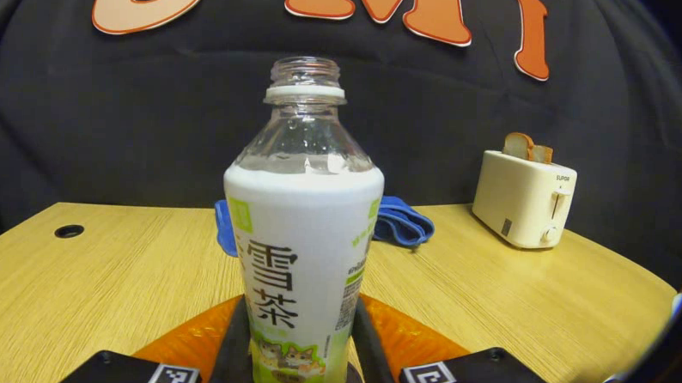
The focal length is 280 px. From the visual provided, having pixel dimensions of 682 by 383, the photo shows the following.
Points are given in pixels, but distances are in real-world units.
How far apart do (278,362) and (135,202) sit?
0.466 meters

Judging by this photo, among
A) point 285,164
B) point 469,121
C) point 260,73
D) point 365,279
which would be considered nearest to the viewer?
point 285,164

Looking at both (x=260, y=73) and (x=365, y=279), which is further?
(x=260, y=73)

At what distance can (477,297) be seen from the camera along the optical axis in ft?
0.874

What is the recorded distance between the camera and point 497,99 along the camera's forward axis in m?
0.485

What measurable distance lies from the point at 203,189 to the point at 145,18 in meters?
0.370

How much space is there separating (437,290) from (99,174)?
22.82 inches

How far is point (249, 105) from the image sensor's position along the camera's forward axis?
389 mm

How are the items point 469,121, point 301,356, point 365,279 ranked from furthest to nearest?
point 469,121 → point 365,279 → point 301,356

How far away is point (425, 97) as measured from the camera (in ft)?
1.475

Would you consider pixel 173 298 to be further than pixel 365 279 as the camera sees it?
No

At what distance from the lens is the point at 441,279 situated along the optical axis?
304 millimetres

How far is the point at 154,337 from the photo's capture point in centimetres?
15.7

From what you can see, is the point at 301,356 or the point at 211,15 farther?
the point at 211,15

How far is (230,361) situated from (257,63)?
1.375ft

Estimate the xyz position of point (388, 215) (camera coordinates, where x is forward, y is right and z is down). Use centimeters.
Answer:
(41.3, 7.3, 4.2)

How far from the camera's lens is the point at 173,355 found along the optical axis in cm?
7.1

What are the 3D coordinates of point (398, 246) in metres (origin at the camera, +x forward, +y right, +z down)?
(0.389, 0.086, 0.091)

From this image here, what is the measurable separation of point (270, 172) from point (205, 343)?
83mm

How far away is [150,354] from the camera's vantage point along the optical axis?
6.8 centimetres

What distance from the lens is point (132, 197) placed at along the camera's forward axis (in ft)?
1.306

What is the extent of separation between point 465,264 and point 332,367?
0.971 feet

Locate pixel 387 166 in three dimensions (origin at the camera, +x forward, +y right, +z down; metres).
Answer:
(0.493, 0.086, -0.051)
